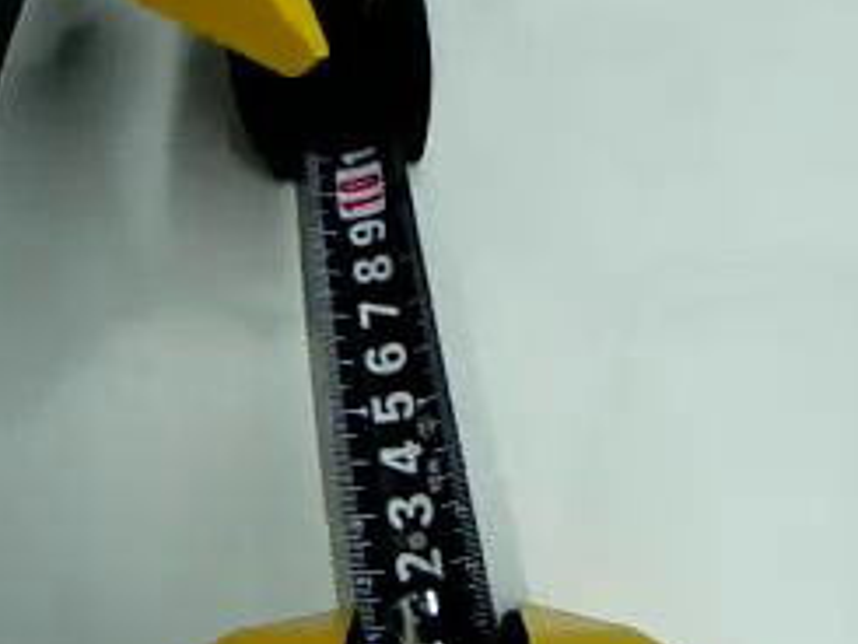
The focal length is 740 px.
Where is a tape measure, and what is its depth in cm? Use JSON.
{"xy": [397, 474], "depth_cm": 12.8}
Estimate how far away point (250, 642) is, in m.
0.091
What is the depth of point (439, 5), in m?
0.205
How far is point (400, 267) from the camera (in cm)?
14.9
